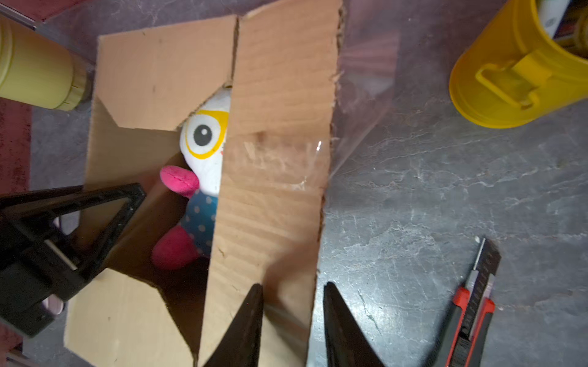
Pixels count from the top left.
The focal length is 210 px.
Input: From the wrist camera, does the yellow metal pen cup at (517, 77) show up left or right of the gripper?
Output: From the hand's current position, the yellow metal pen cup at (517, 77) is to the right.
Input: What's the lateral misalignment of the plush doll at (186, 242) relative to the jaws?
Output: Laterally, the plush doll at (186, 242) lies away from the gripper tips by 11.0 centimeters left.
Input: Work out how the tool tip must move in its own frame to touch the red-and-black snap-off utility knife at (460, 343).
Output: The fingertips will meet the red-and-black snap-off utility knife at (460, 343) after a gripper-frame move of 16.8 centimeters right, 13.9 centimeters down and 4.9 centimeters forward.
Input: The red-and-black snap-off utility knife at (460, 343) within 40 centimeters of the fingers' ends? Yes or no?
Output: Yes
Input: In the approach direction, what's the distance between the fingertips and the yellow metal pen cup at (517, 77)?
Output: For the fingertips to be even with the yellow metal pen cup at (517, 77), the arm must advance 9.1 centimeters.
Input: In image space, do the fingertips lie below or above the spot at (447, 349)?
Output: In the frame, the fingertips are above the spot at (447, 349).
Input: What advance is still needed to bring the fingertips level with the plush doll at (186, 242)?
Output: Looking down the gripper's axis, the fingertips are behind the plush doll at (186, 242) by 11.1 centimeters.
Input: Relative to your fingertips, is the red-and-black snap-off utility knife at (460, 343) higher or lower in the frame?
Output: The red-and-black snap-off utility knife at (460, 343) is lower in the frame.
